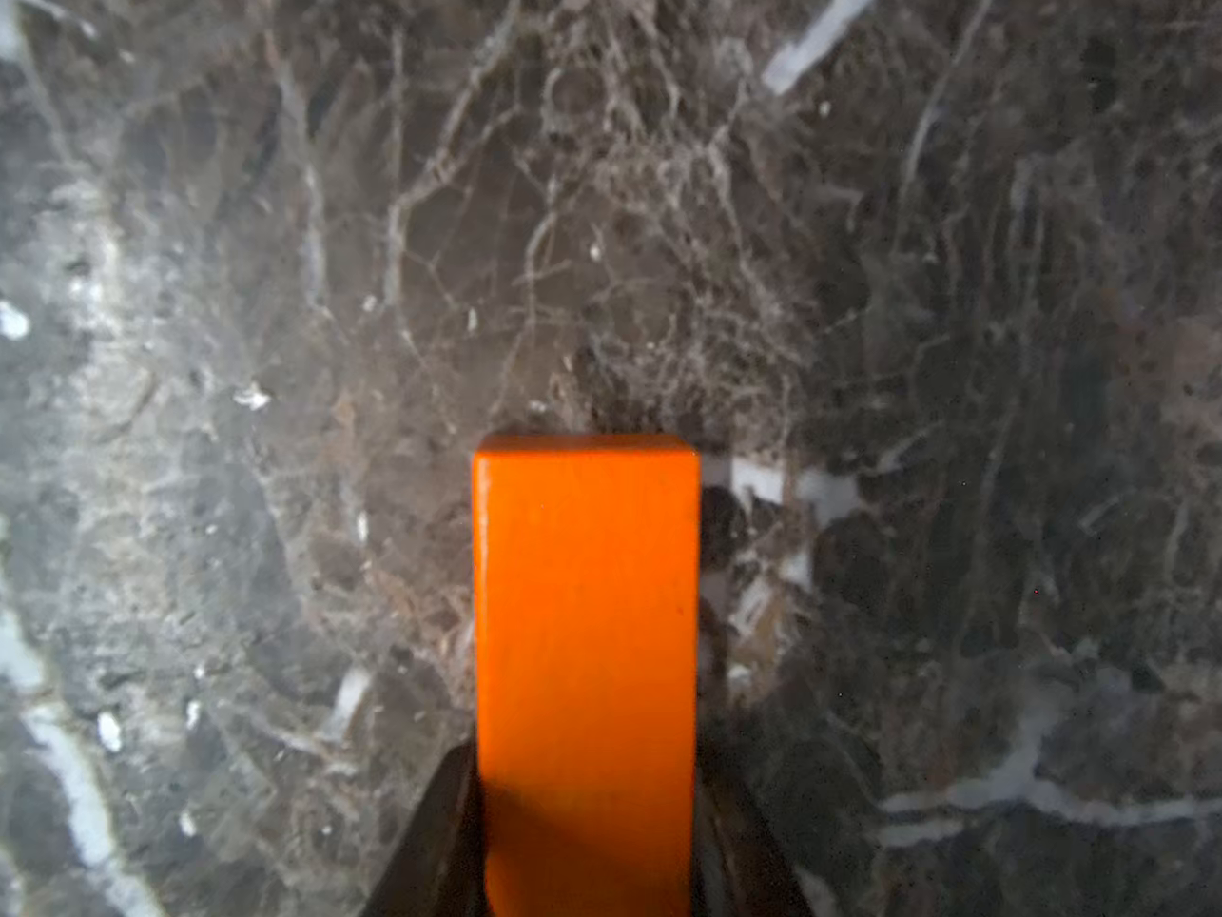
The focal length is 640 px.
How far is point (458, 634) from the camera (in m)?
0.10
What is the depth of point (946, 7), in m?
0.09
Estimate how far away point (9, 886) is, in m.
0.09
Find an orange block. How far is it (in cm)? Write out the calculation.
Location: (587, 507)
Endpoints: (477, 701), (694, 701)
Span in pixels = 694 - 477 = 217 px
True span ≈ 2.7 cm
Depth = focal length * true span / span in pixels = 640 * 2.7 / 217 = 8.0 cm
